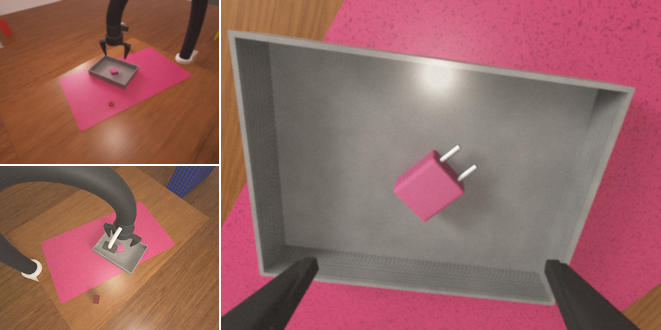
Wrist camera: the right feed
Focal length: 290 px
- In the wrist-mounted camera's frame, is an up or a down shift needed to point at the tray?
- up
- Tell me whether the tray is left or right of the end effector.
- left
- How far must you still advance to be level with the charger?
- 0.080 m
